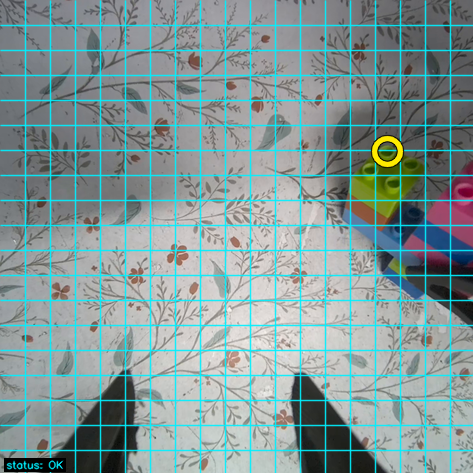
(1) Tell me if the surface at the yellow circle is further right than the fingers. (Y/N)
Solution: Y
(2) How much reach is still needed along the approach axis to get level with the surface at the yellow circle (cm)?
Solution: 11.7 centimeters
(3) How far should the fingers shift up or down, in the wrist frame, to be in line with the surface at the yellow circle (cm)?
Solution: up: 5.6 centimeters
